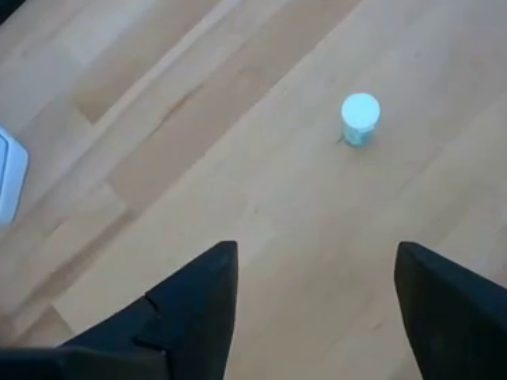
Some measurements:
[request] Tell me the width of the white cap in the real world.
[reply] 2.6 cm
